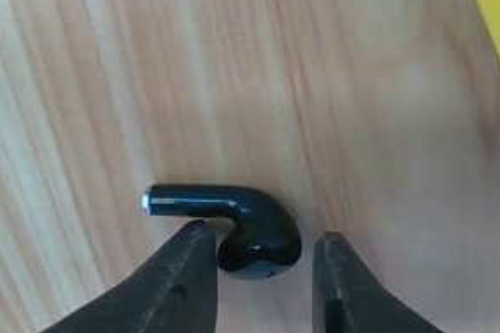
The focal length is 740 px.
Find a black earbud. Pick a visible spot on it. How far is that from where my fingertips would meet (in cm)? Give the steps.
Where the fingertips would meet: pixel (261, 246), depth ≈ 14.9 cm
Black earbud: pixel (259, 247), depth ≈ 14.7 cm
Forward = object depth - fingertip depth = 14.7 - 14.9 = -0.2 cm
Right of the fingertips ≈ 0.0 cm
Down from the fingertips ≈ 0.0 cm
Distance = √(forward² + right² + down²) = √((-0.2)² + 0.0² + 0.0²) = 0.2 cm
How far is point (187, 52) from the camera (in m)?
0.133
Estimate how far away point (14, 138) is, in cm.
14.3
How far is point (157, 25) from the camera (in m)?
0.130
